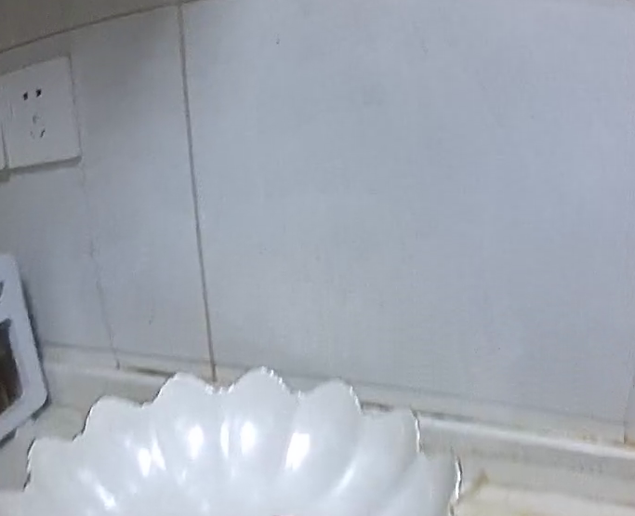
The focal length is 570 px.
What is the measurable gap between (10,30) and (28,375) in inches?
13.01

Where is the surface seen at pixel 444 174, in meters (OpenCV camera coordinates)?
(0.084, -0.058, 0.375)

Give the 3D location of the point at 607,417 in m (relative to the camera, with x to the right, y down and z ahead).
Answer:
(0.220, 0.107, 0.380)

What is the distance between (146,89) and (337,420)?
29.2 centimetres

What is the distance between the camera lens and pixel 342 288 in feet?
1.382

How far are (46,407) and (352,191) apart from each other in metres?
0.376

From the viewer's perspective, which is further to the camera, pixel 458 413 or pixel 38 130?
pixel 38 130

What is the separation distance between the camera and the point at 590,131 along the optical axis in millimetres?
336

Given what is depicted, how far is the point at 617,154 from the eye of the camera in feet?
1.093

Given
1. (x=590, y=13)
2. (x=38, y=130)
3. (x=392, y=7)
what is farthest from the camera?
(x=38, y=130)

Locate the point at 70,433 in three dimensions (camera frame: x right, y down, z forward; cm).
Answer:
(-23.1, 15.7, 48.1)

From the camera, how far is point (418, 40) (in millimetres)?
355

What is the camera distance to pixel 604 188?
0.342m

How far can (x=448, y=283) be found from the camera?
0.395 m

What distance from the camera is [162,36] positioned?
1.331 ft

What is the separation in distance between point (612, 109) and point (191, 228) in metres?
0.319

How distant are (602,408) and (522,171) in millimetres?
182

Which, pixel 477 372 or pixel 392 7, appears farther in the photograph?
pixel 477 372

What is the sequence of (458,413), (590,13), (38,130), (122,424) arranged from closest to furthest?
(590,13)
(122,424)
(458,413)
(38,130)

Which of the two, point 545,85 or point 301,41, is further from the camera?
point 301,41

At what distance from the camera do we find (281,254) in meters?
0.429

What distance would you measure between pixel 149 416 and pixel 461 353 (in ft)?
0.776

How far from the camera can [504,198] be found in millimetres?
367
